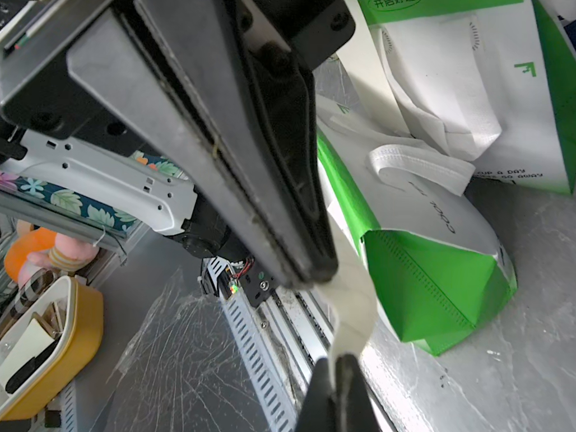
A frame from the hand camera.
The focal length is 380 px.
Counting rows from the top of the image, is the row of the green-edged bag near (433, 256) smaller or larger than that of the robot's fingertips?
smaller
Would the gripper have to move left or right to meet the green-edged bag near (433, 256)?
right
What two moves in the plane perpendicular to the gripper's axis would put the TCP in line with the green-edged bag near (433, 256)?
3.4 in to the right; 4.5 in down
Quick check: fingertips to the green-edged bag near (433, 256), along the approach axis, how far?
approximately 7.2 in
